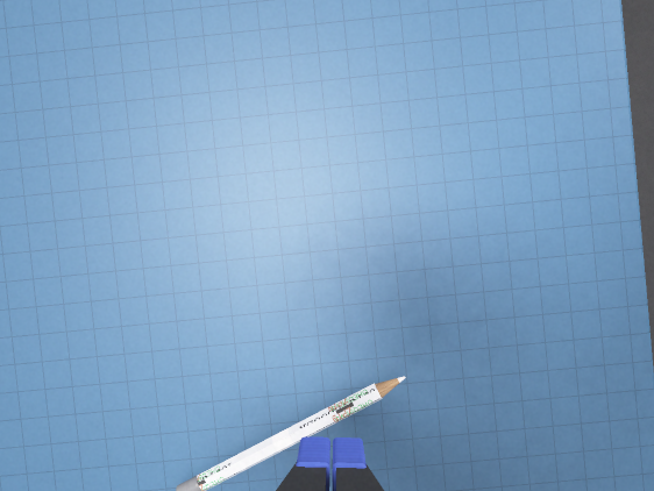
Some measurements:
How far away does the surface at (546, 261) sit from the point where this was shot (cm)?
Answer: roughly 20.7 centimetres
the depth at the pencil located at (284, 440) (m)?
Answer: roughly 0.204 metres
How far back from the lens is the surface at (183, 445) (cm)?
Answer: roughly 21.1 centimetres
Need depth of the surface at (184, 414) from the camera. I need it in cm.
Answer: roughly 21.1 centimetres
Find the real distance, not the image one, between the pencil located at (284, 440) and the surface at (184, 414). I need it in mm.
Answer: roughly 44 millimetres
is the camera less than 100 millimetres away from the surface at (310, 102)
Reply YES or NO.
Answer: NO
